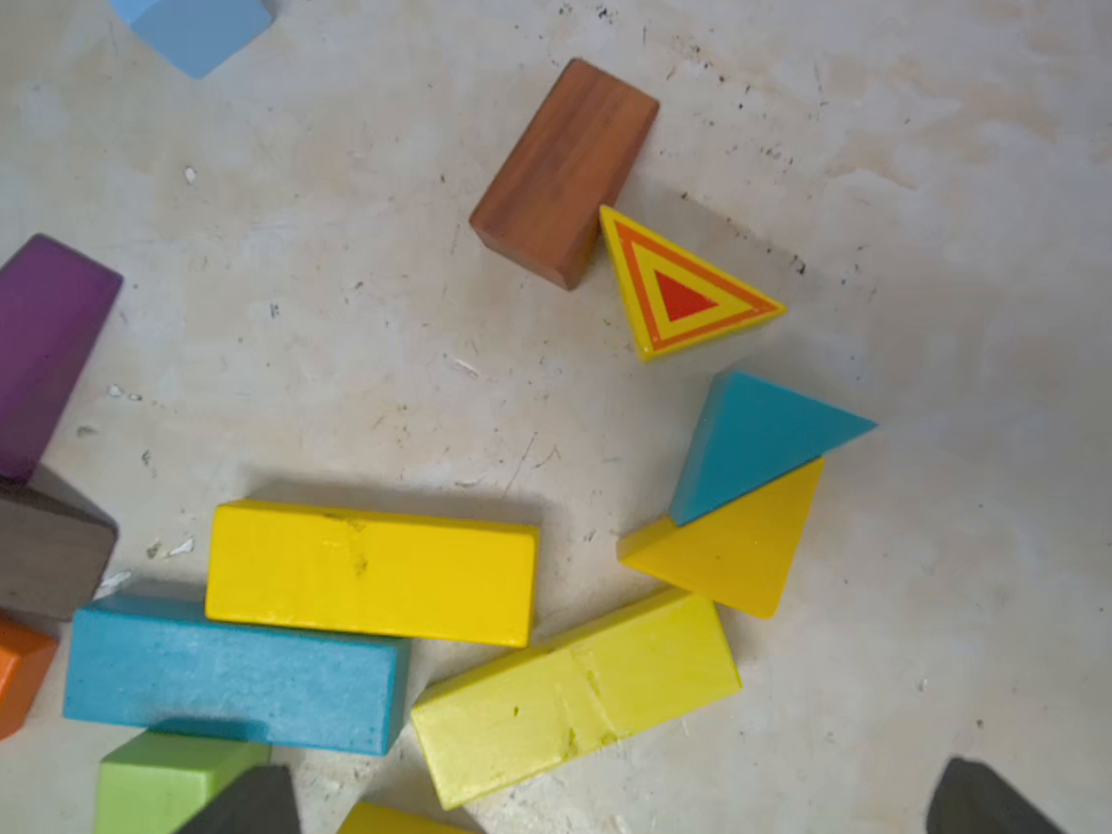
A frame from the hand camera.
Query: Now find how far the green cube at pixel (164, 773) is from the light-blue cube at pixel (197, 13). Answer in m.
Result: Approximately 0.188 m.
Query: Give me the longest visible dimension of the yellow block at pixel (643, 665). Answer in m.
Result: Looks like 0.088 m.
